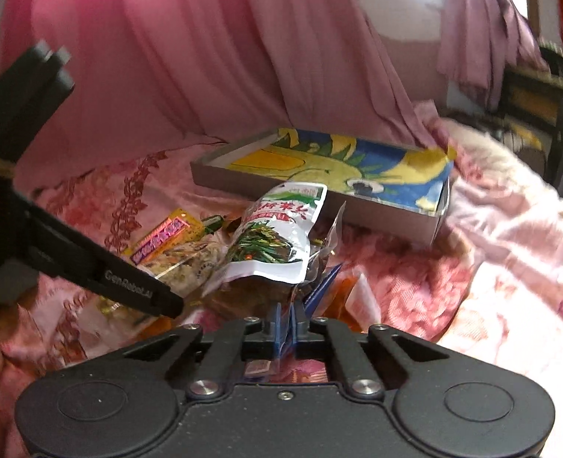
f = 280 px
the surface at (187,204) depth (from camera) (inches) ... 14.1
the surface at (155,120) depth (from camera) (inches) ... 23.8
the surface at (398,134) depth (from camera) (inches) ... 22.7
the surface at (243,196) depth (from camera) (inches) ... 14.8
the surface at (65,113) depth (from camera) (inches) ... 19.1
